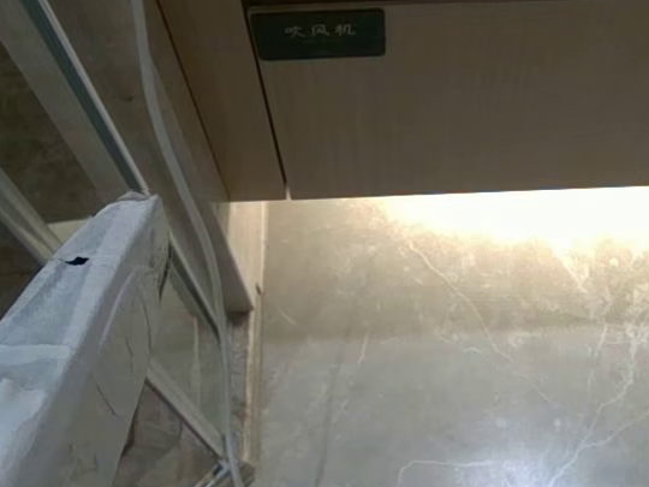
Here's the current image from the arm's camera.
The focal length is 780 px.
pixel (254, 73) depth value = 63.7 centimeters
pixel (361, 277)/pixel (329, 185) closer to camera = pixel (329, 185)
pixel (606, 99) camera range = 66.0 centimeters
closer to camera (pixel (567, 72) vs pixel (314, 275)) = pixel (567, 72)
